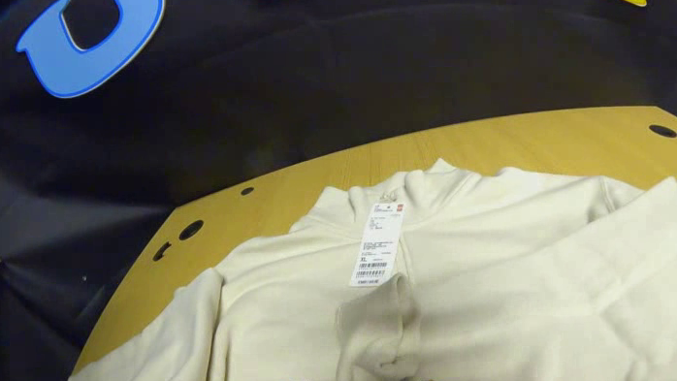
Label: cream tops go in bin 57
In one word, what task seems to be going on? Folding
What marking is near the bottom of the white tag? A black barcode
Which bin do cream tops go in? Cream tops go in bin 57.
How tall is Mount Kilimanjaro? Mount Kilimanjaro is about 5,895 metres tall.
Let me know the depth of the folded-in sleeve cuff @ (377, 353). Use a full sentence. The estimated depth of the folded-in sleeve cuff @ (377, 353) from the camera is 158 mm.
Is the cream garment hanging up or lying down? The garment is lying down on the table.
